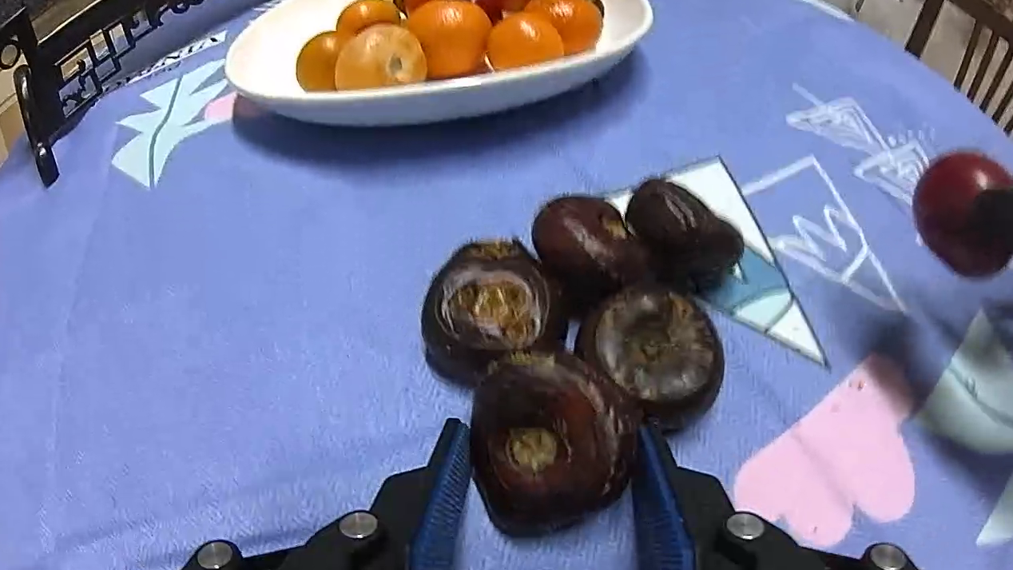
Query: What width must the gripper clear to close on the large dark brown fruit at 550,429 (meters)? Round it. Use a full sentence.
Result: A grasp on the large dark brown fruit at 550,429 requires a jaw opening of about 0.04 meters.
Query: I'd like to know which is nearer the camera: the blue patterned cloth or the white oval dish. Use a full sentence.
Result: Comparing the blue patterned cloth and the white oval dish, the smaller distance from the camera belongs to the blue patterned cloth.
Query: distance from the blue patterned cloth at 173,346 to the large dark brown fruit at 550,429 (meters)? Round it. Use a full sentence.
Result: The real-world distance between the blue patterned cloth at 173,346 and the large dark brown fruit at 550,429 is approximately 0.14 meters.
